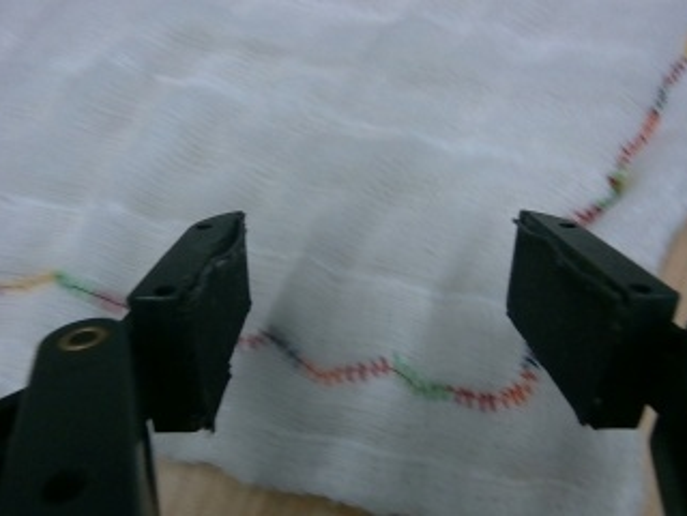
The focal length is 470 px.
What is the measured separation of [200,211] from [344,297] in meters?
0.06

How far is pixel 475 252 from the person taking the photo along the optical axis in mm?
149

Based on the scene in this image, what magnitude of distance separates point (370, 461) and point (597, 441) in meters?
0.06

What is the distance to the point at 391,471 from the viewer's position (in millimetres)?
128

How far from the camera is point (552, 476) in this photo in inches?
4.97

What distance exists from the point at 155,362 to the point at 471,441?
0.302 ft

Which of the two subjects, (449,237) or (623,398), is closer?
(623,398)

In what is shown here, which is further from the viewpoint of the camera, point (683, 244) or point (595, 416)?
point (683, 244)

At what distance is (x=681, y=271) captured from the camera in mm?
146

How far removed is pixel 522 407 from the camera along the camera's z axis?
13.2 cm

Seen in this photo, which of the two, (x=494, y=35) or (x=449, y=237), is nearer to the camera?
(x=449, y=237)

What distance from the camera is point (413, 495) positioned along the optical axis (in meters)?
0.13

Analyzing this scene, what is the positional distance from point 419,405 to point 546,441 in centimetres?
3.6

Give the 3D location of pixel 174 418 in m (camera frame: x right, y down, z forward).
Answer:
(-0.029, 0.028, 0.081)

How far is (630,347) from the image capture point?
74 mm

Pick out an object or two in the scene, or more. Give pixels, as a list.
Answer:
- white cloth (357,162)

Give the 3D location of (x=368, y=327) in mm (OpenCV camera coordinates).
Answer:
(8, 21, 142)

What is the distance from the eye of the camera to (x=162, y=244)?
16.0 centimetres
